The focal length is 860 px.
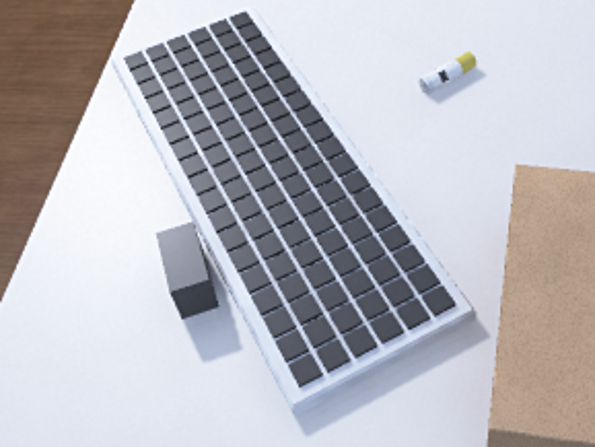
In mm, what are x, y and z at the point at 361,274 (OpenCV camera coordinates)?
(42, 34, 564)

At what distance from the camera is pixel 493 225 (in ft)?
1.946

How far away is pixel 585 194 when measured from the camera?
0.524 meters

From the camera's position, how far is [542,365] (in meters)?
0.461

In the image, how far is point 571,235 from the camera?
1.666 ft

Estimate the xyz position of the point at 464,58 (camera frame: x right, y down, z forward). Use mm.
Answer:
(134, -133, 675)

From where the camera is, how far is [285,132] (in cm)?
64.7

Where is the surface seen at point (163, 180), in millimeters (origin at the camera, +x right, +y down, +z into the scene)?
(-100, -33, 657)

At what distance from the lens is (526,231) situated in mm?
514

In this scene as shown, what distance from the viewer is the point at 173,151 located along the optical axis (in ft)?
2.133

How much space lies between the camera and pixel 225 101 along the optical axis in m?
0.677

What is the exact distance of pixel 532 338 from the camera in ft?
1.547

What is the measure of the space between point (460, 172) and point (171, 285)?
0.734 feet
